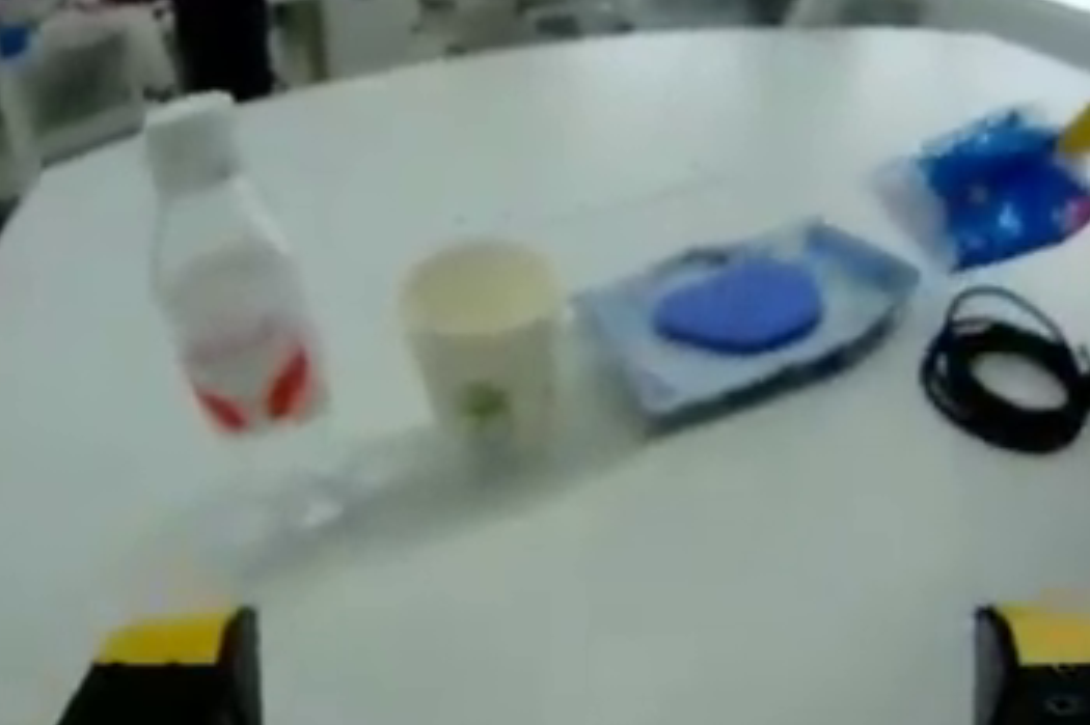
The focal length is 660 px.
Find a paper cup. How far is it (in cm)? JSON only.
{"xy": [484, 303], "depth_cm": 25.3}
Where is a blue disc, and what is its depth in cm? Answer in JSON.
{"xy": [748, 306], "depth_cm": 37.2}
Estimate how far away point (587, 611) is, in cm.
22.7
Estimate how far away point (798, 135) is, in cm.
66.6
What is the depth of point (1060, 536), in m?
0.24
